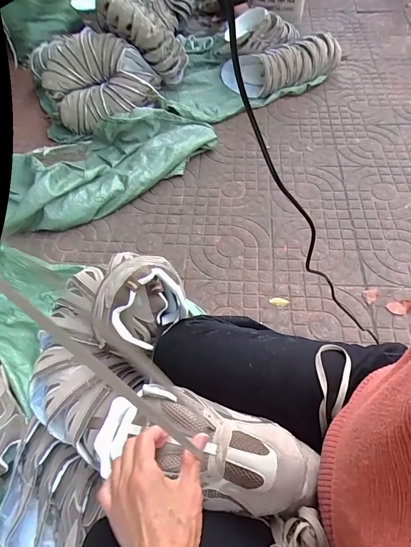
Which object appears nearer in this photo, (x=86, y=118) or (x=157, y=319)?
(x=157, y=319)

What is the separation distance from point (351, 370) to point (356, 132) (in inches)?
44.54

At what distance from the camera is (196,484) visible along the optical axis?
0.322 metres

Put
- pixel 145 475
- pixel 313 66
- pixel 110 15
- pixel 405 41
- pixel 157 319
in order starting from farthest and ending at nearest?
pixel 405 41 > pixel 313 66 > pixel 110 15 > pixel 157 319 > pixel 145 475

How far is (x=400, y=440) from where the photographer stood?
0.690ft

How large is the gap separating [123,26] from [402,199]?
1036 millimetres

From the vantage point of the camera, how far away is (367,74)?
1466 millimetres

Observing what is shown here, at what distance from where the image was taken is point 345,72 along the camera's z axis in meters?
1.467

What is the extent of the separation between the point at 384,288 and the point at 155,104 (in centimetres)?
97.8

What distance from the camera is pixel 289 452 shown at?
0.372 m

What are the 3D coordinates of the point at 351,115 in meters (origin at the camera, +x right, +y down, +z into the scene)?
(0.565, -0.615, 1.342)

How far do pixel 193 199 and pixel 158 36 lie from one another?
56.3cm

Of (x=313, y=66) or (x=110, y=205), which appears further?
(x=313, y=66)

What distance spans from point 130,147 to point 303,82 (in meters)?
0.762

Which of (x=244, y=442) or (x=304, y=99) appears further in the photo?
(x=304, y=99)

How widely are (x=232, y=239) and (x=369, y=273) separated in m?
0.396

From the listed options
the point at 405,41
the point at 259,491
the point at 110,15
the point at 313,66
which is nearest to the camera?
the point at 259,491

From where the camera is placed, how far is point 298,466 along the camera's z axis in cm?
36.5

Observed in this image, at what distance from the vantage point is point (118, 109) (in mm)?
1164

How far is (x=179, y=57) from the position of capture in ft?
4.322

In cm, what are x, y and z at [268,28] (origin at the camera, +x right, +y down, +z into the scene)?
(23.5, -90.5, 127.9)

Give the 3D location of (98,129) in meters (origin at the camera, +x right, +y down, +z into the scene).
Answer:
(-0.360, -0.482, 1.159)

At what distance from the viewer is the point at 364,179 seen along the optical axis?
1163 mm
